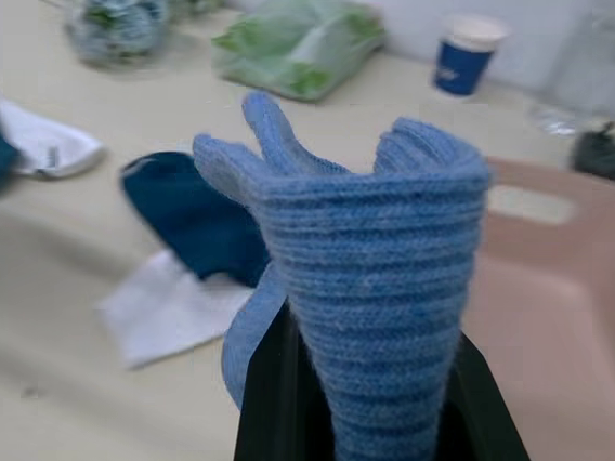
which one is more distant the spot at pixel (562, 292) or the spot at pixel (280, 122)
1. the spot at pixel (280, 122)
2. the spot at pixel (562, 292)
2
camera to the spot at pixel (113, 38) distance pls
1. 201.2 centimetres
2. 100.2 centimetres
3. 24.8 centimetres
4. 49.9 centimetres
4
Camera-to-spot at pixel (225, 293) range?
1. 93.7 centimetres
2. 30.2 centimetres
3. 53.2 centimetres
2
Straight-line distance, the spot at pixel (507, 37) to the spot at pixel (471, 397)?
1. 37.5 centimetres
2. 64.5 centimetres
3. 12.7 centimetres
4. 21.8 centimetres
2
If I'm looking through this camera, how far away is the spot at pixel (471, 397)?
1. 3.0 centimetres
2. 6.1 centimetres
2
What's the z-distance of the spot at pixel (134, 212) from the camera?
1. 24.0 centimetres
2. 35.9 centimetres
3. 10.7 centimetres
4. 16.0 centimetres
2
